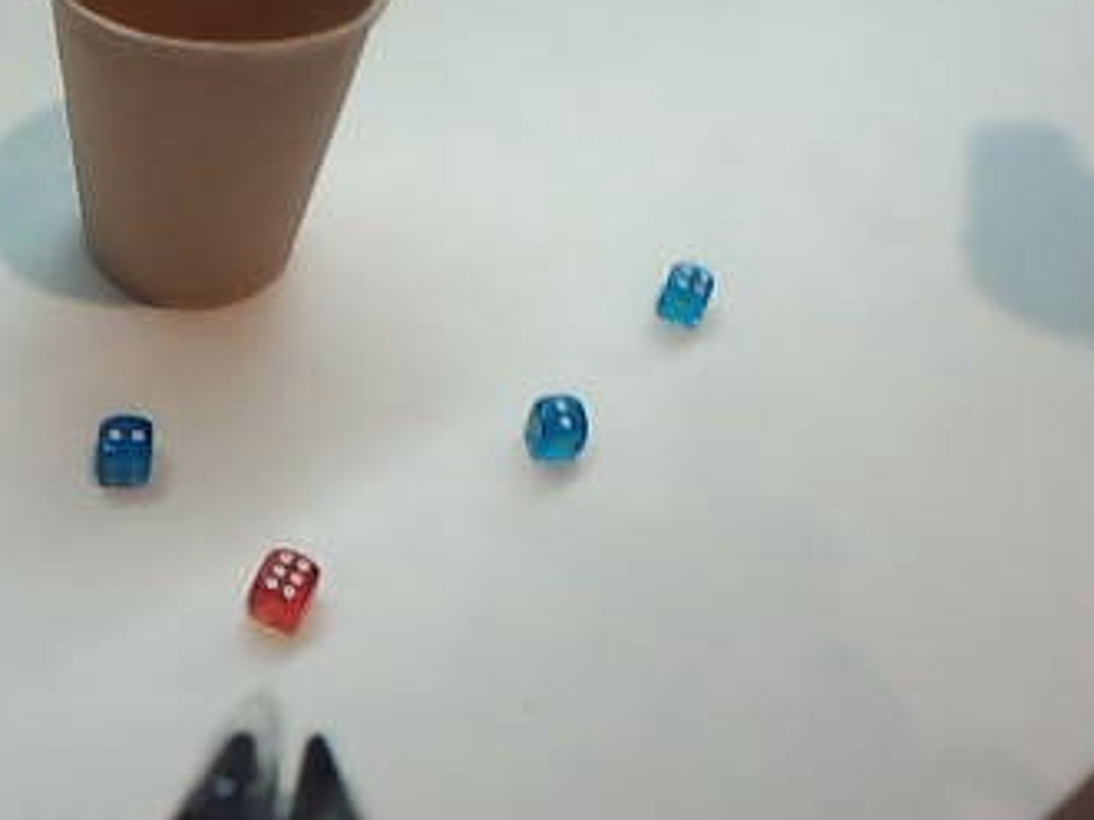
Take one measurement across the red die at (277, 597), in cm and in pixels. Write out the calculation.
Actual span ≈ 1.6 cm
Opposite edges: (264, 625), (300, 554)
Apparent span = √((300 - 264)² + (625 - 554)²) = 80 px
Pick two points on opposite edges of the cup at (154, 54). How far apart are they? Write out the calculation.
Actual span ≈ 6.4 cm
Opposite edges: (54, 15), (334, 125)
Apparent span = √((334 - 54)² + (125 - 15)²) = 301 px
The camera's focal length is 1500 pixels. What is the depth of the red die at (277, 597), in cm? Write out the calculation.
Depth = focal length × actual span / apparent span = 1500 × 1.6 / 80 = 30.0 cm
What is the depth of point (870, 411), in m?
0.380
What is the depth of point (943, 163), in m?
0.453
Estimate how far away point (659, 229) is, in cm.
41.2
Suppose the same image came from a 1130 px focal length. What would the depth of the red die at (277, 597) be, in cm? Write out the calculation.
Depth = focal length × actual span / apparent span = 1130 × 1.6 / 80 = 22.6 cm
